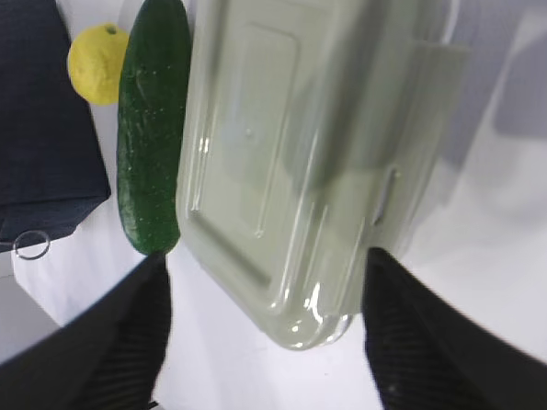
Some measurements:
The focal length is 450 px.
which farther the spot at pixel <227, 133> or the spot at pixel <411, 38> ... the spot at pixel <227, 133>
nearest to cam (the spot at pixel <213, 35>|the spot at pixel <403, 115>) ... the spot at pixel <403, 115>
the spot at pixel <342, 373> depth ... 8.9 inches
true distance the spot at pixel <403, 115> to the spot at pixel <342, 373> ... 5.9 inches
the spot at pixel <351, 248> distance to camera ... 5.3 inches
